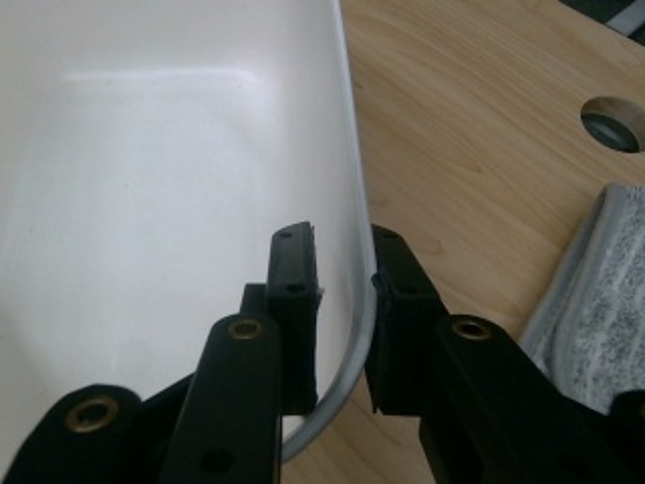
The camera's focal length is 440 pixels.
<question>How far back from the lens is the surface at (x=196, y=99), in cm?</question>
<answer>Roughly 26.9 centimetres from the viewpoint.</answer>
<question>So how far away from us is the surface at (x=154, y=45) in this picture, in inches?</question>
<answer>10.4 inches or so.</answer>
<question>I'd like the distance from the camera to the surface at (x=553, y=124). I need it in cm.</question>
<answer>The depth is 30.5 centimetres.</answer>
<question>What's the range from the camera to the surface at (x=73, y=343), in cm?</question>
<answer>Approximately 21.3 centimetres.</answer>
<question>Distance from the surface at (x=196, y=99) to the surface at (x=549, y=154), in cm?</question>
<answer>Estimated: 22.8 centimetres.</answer>
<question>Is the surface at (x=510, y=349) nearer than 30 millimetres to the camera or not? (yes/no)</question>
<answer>No.</answer>
